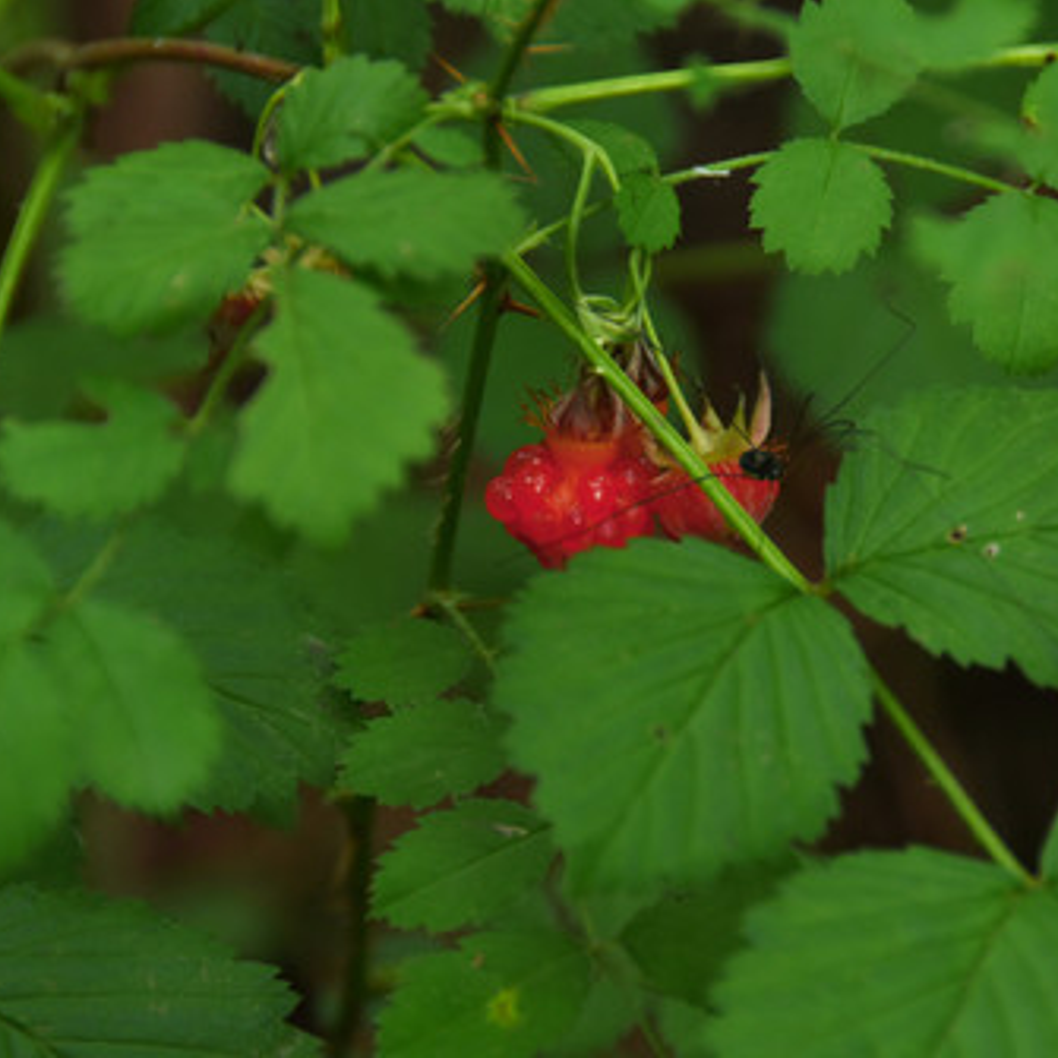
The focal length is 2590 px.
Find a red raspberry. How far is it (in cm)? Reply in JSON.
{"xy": [579, 478], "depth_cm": 22.5}
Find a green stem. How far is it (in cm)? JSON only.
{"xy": [1, 307], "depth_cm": 23.3}
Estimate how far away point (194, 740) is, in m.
0.18
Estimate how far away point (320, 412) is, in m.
0.18
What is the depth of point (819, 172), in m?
0.22
